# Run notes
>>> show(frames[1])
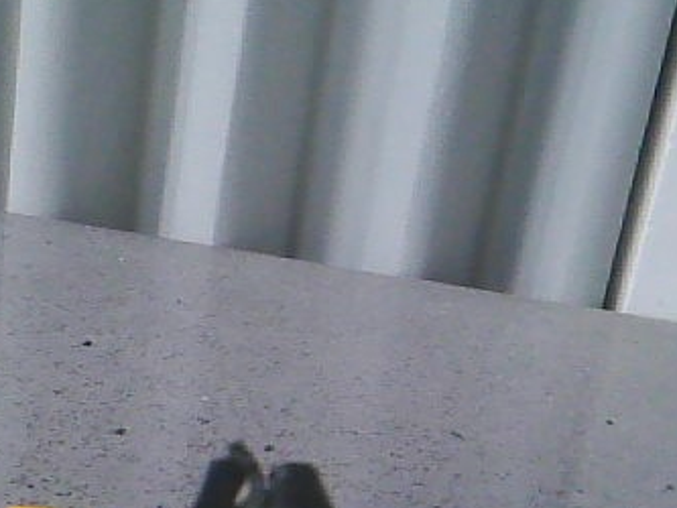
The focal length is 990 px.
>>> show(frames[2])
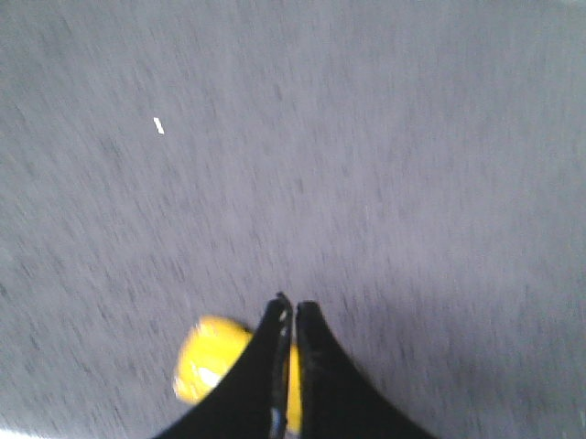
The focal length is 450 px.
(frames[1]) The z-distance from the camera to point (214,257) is 647mm.
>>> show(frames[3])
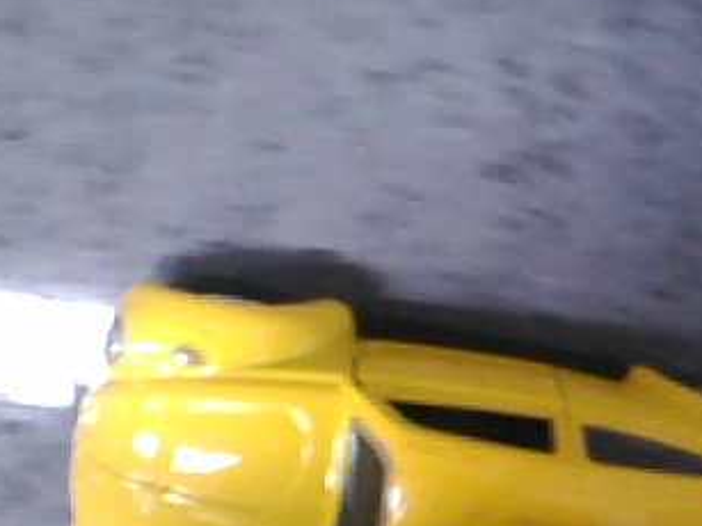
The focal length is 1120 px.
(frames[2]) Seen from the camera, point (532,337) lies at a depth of 308mm.
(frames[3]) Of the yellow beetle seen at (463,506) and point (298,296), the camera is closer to the yellow beetle seen at (463,506).
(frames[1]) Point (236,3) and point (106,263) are 183mm apart.
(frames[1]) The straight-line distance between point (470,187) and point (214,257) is 175mm.
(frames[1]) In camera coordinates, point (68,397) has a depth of 407mm.
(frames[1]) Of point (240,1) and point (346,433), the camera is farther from point (240,1).
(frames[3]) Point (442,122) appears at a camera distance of 148mm.
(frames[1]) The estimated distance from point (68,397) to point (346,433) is 117mm.
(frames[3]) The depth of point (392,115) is 148mm.
